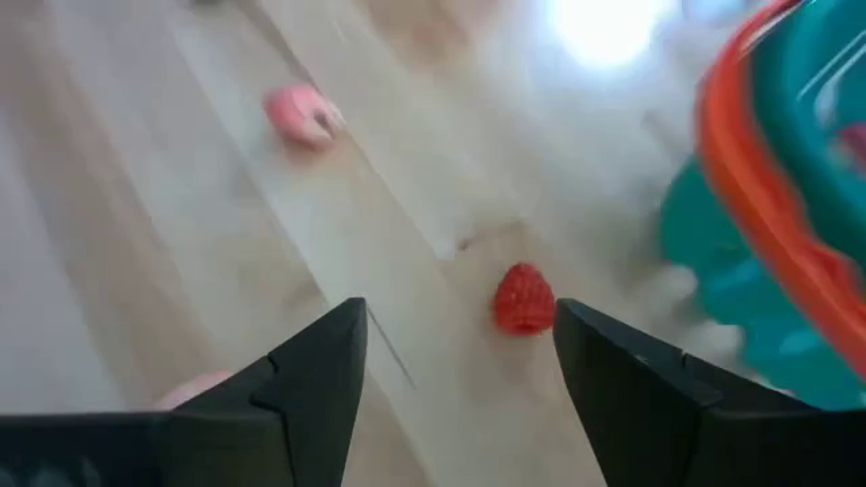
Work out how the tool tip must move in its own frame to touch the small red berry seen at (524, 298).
2.4cm right, then 2.0cm down, then 5.0cm forward
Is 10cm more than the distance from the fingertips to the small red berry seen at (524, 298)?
yes
